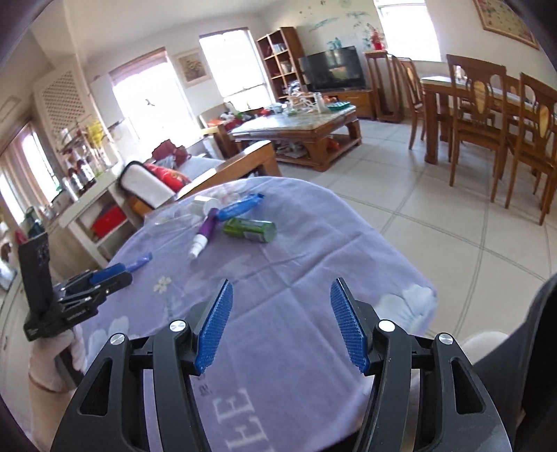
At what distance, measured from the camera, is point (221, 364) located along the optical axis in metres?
0.179

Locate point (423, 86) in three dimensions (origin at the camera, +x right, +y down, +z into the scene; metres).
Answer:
(1.143, -1.163, 1.109)

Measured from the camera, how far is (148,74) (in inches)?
90.55

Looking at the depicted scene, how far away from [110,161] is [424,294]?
7.294 ft

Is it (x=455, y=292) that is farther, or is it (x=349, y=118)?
(x=349, y=118)

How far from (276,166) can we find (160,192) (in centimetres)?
69.8

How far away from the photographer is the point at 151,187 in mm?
956

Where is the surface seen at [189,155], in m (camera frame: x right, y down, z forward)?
(-1.200, -1.045, 2.609)

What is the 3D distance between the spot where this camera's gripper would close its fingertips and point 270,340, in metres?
0.087

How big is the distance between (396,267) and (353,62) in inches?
139.25

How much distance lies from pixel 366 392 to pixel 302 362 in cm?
6.2

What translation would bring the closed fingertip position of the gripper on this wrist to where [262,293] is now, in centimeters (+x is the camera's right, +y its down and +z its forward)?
(-1.9, 3.0, 10.4)

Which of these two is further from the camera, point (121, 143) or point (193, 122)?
point (193, 122)

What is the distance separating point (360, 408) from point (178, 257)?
0.335 metres

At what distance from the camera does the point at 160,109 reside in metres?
2.731

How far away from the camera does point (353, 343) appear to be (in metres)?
0.077

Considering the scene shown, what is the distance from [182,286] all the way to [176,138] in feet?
12.062

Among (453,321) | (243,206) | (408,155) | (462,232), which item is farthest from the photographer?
(408,155)

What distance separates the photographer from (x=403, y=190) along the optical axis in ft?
4.506

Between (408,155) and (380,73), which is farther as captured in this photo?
(380,73)

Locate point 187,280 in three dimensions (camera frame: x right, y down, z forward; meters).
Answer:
(-0.132, 0.068, 0.289)

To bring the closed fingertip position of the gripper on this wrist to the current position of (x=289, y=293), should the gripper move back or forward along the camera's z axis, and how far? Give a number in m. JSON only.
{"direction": "forward", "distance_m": 0.092}

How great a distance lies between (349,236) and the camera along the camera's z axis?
0.251 meters

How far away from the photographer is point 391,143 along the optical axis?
197.9 centimetres

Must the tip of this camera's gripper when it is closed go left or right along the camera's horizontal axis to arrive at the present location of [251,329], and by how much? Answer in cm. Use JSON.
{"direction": "left", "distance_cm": 2.8}

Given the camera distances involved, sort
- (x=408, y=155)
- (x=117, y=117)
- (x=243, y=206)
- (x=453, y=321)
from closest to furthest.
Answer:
(x=243, y=206), (x=453, y=321), (x=408, y=155), (x=117, y=117)

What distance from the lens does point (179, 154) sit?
242.2 centimetres
